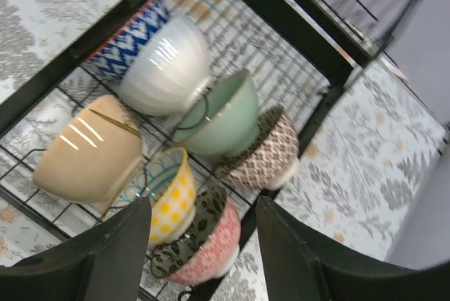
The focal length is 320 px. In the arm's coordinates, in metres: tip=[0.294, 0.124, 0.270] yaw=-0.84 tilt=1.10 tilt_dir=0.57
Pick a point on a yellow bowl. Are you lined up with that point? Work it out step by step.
Yellow bowl: pixel (170, 188)
Going straight down, the gripper lands at: (157, 215)
Gap right in the image ≈ 0.009 m
Gap up in the image ≈ 0.023 m
Image right, in the arm's axes = (cos(yaw), sin(yaw)) = (cos(-0.84), sin(-0.84)) = (0.667, -0.745)
Image up, in the arm's axes = (-sin(yaw), cos(yaw)) = (0.745, 0.667)
Move = gap right * image right + gap up * image up = 0.009 * (0.667, -0.745) + 0.023 * (0.745, 0.667) = (0.023, 0.009) m
Target = tip + move = (0.294, 0.124) + (0.023, 0.009) = (0.317, 0.133) m
Length of the move = sqrt(0.023^2 + 0.009^2) = 0.025 m
Lined up (within 0.02 m)? 0.025 >= 0.02, so no
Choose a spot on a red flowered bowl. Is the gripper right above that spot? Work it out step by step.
Red flowered bowl: pixel (202, 255)
Going straight down, the gripper lands at: (157, 215)
Gap right in the image ≈ 0.042 m
Gap up in the image ≈ -0.036 m
Image right, in the arm's axes = (cos(yaw), sin(yaw)) = (cos(-0.84), sin(-0.84)) = (0.667, -0.745)
Image up, in the arm's axes = (-sin(yaw), cos(yaw)) = (0.745, 0.667)
Move = gap right * image right + gap up * image up = 0.042 * (0.667, -0.745) + (-0.036) * (0.745, 0.667) = (0.001, -0.055) m
Target = tip + move = (0.294, 0.124) + (0.001, -0.055) = (0.295, 0.069) m
Length of the move = sqrt(0.001^2 + (-0.055)^2) = 0.055 m
Lined up (within 0.02 m)? 0.055 >= 0.02, so no
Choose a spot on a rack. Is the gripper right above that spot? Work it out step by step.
Rack: pixel (256, 29)
Going straight down, the gripper lands at: (157, 215)
Gap right in the image ≈ 0.158 m
Gap up in the image ≈ 0.288 m
Image right, in the arm's axes = (cos(yaw), sin(yaw)) = (cos(-0.84), sin(-0.84)) = (0.667, -0.745)
Image up, in the arm's axes = (-sin(yaw), cos(yaw)) = (0.745, 0.667)
Move = gap right * image right + gap up * image up = 0.158 * (0.667, -0.745) + 0.288 * (0.745, 0.667) = (0.320, 0.074) m
Target = tip + move = (0.294, 0.124) + (0.320, 0.074) = (0.614, 0.198) m
Length of the move = sqrt(0.320^2 + 0.074^2) = 0.328 m
Lined up (within 0.02 m)? 0.328 >= 0.02, so no
